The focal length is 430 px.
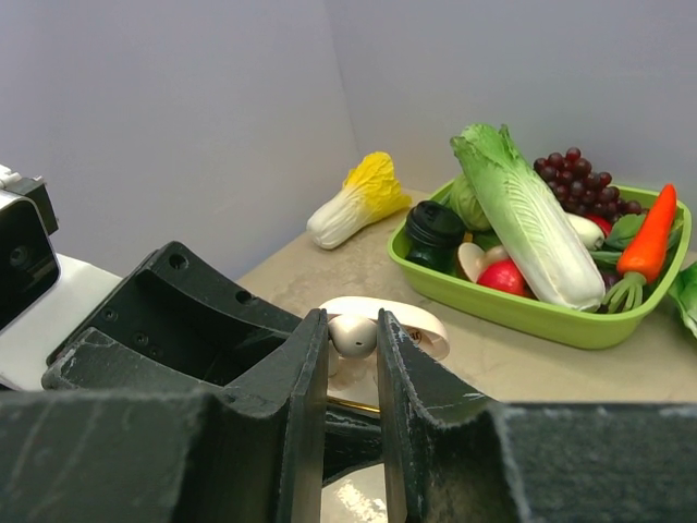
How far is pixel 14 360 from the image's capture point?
0.479 feet

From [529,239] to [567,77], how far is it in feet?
0.856

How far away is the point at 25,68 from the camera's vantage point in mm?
536

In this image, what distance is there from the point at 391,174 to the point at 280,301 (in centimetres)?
30.8

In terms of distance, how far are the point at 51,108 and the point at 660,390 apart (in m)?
0.813

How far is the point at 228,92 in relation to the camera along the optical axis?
725 mm

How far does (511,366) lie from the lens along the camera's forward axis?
1.688 ft

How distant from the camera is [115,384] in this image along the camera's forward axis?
0.451ft

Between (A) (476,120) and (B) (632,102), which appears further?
(A) (476,120)

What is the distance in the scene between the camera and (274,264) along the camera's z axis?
0.817 meters

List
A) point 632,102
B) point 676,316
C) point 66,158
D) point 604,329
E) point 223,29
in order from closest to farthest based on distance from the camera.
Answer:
point 604,329 < point 676,316 < point 632,102 < point 66,158 < point 223,29

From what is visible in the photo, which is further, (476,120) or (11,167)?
(476,120)

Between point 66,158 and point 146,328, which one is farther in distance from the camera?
point 66,158

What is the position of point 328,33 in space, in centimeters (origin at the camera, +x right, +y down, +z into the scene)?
(-5.6, -45.7, 82.7)

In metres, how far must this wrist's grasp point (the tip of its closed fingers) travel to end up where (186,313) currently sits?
0.076

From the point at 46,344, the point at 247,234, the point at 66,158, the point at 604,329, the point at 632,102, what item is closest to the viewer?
the point at 46,344

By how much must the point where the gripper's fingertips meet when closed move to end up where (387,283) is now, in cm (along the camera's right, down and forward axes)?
(5.0, 0.7, 54.0)

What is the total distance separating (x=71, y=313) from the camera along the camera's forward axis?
0.538 ft

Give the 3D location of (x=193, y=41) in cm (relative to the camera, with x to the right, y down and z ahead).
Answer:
(-25.6, -35.3, 66.3)

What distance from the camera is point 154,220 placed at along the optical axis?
2.299 feet

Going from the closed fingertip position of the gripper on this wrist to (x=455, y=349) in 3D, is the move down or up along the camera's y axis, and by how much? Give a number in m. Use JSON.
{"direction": "down", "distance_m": 0.087}

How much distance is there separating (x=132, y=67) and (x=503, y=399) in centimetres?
67.4

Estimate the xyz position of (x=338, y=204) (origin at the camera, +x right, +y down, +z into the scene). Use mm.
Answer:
(-35, -117, 786)

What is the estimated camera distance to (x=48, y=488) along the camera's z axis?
0.099ft

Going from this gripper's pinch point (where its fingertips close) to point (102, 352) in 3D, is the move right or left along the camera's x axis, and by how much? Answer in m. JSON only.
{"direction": "left", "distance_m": 0.084}

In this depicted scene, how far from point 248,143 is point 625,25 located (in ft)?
1.933

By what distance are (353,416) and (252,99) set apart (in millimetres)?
725
